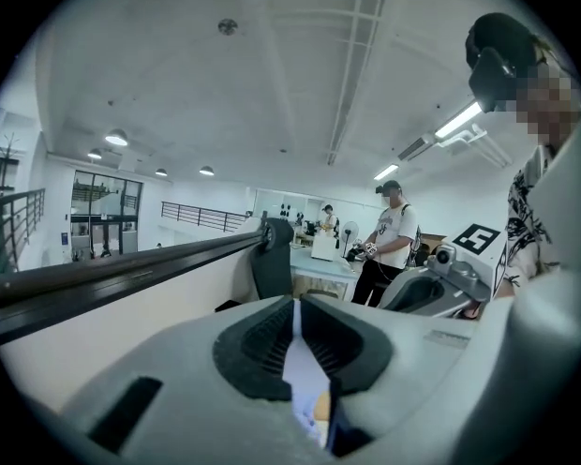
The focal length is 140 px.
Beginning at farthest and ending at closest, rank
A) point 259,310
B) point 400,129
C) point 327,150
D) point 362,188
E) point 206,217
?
point 206,217
point 362,188
point 327,150
point 400,129
point 259,310

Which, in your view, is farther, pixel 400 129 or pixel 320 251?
pixel 400 129

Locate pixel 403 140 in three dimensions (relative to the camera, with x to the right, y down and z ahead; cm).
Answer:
(265.9, -215.5, 239.2)

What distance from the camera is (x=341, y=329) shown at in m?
0.064

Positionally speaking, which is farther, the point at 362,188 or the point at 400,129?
the point at 362,188

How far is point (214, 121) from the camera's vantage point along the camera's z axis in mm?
2891

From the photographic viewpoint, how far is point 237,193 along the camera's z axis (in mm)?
5179

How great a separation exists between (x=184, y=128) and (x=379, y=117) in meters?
5.129

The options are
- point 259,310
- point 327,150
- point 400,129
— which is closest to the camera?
point 259,310

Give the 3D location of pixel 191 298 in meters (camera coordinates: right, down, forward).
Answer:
(-0.283, 0.192, 0.340)

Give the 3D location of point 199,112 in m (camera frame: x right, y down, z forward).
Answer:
(-2.280, -2.947, 2.454)

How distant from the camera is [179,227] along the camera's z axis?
536.7 centimetres

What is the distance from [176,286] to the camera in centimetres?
28.4

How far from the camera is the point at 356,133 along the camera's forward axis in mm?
2807

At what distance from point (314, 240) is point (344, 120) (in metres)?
2.708

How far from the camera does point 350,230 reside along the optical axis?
4.859 meters

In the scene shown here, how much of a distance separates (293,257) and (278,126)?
133.67 inches

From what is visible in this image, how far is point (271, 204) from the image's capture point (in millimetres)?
5369

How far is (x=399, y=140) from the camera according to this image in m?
2.455

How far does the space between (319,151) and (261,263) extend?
4.504 meters

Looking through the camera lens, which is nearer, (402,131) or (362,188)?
(402,131)

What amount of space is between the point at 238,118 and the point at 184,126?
1.771 m

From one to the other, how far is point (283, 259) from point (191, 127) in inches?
188.42
